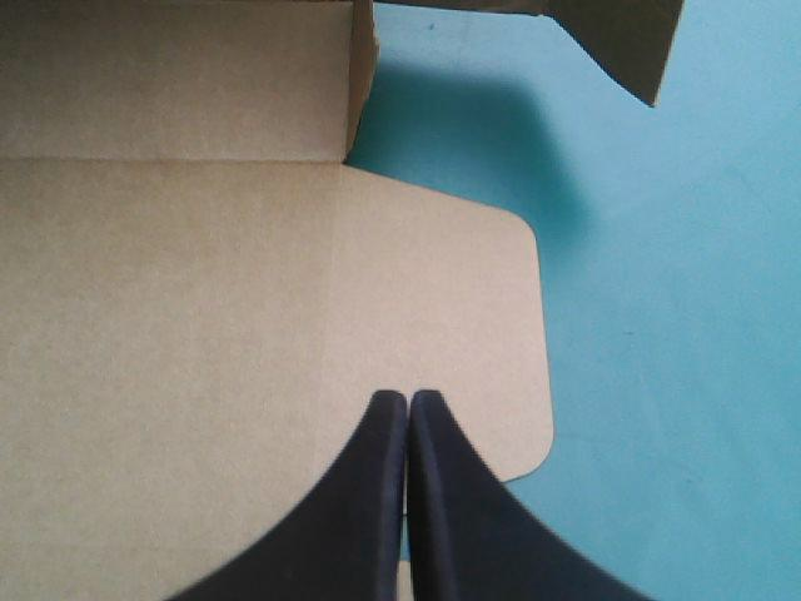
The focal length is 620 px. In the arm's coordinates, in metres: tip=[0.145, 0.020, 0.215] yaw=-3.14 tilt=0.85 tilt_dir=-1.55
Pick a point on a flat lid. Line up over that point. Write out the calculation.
Flat lid: pixel (189, 314)
Spot straight below the gripper: (406, 517)
Error right in the image ≈ -0.099 m
Error up in the image ≈ 0.084 m
Image right, in the arm's axes = (cos(yaw), sin(yaw)) = (cos(-3.14), sin(-3.14)) = (-1.000, -0.002)
Image up, in the arm's axes = (-sin(yaw), cos(yaw)) = (0.002, -1.000)
Move = error right * image right + error up * image up = -0.099 * (-1.000, -0.002) + 0.084 * (0.002, -1.000) = (0.099, -0.084) m
Target = tip + move = (0.145, 0.020) + (0.099, -0.084) = (0.244, -0.064) m
Distance to move = sqrt(0.099^2 + (-0.084)^2) = 0.130 m
Lined up before the move (within 0.02 m)? 0.130 >= 0.02, so no
